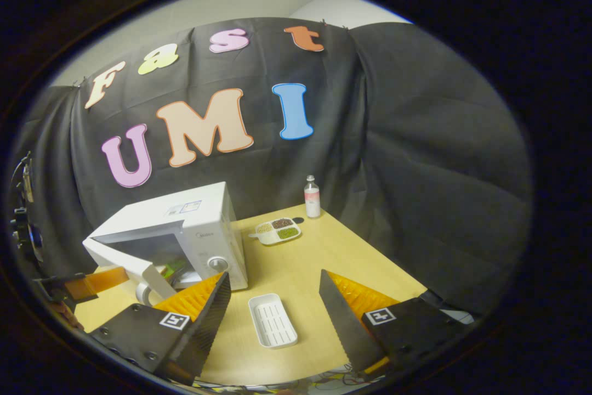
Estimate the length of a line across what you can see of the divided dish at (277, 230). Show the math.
Actual span ≈ 16.5 cm
Edge pixels: (256, 237), (297, 225)
Span in pixels = √((297 - 256)² + (237 - 225)²) = 43 px
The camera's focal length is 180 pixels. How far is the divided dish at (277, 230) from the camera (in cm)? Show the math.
Depth = focal length · actual span / span in pixels = 180 · 16.5 / 43 = 69.1 cm
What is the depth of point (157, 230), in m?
0.308
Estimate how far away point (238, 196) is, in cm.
76.2
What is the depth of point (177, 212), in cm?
35.9
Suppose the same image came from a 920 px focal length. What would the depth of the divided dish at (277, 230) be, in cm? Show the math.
Depth = focal length · actual span / span in pixels = 920 · 16.5 / 43 = 353.0 cm
